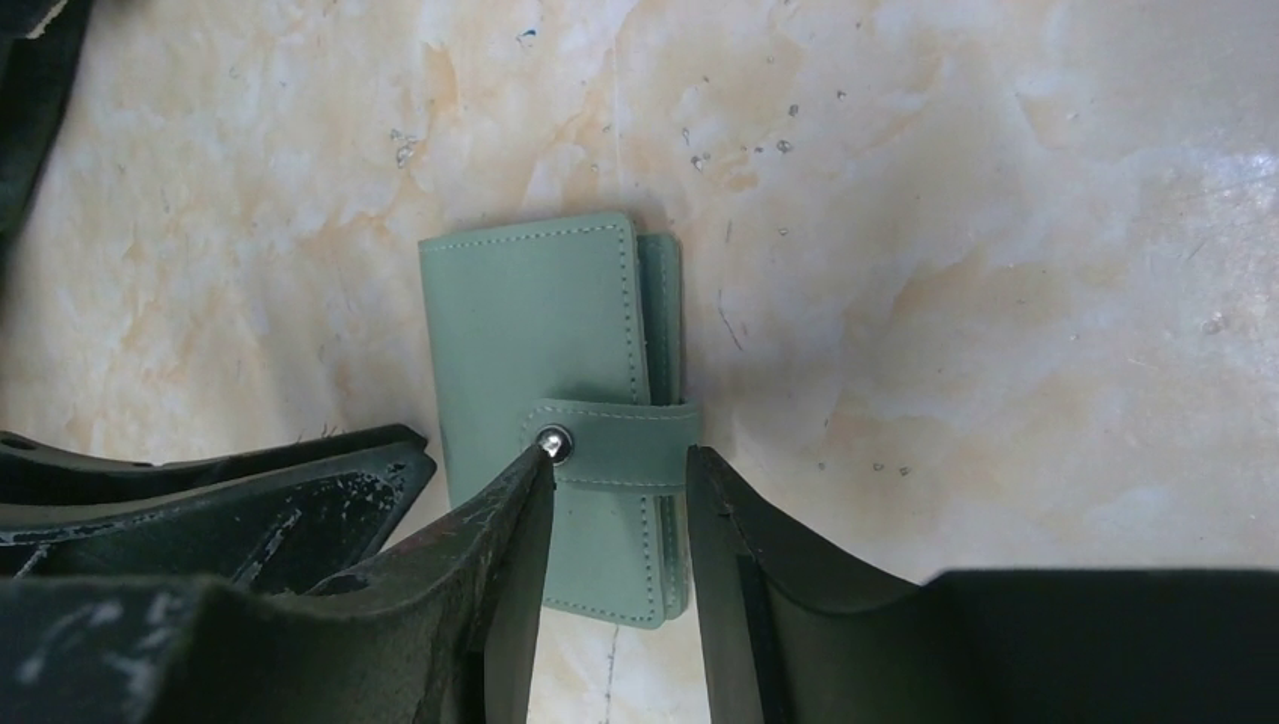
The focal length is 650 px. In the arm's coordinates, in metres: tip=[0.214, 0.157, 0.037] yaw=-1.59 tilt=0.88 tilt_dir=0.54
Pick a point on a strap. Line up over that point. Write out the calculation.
Strap: at (632, 438)
Going straight down, the gripper lands at: (639, 448)
Error right in the picture: about -0.002 m
Error up in the picture: about 0.002 m
Picture right, in the arm's axes = (cos(yaw), sin(yaw)) = (cos(-1.59), sin(-1.59)) = (-0.019, -1.000)
Picture up, in the arm's axes = (-sin(yaw), cos(yaw)) = (1.000, -0.019)
Move = error right * picture right + error up * picture up = -0.002 * (-0.019, -1.000) + 0.002 * (1.000, -0.019) = (0.002, 0.002) m
Goal = tip + move = (0.214, 0.157) + (0.002, 0.002) = (0.216, 0.159) m
Distance to move = sqrt(0.002^2 + 0.002^2) = 0.003 m
Already lined up (within 0.02 m)? 0.003 < 0.02, so yes
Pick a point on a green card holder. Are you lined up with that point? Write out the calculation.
Green card holder: at (548, 293)
Going straight down, the gripper lands at: (639, 448)
Error right in the picture: about -0.029 m
Error up in the picture: about 0.035 m
Picture right, in the arm's axes = (cos(yaw), sin(yaw)) = (cos(-1.59), sin(-1.59)) = (-0.019, -1.000)
Picture up, in the arm's axes = (-sin(yaw), cos(yaw)) = (1.000, -0.019)
Move = error right * picture right + error up * picture up = -0.029 * (-0.019, -1.000) + 0.035 * (1.000, -0.019) = (0.036, 0.028) m
Goal = tip + move = (0.214, 0.157) + (0.036, 0.028) = (0.250, 0.185) m
Distance to move = sqrt(0.036^2 + 0.028^2) = 0.046 m
Lined up (within 0.02 m)? 0.046 >= 0.02, so no
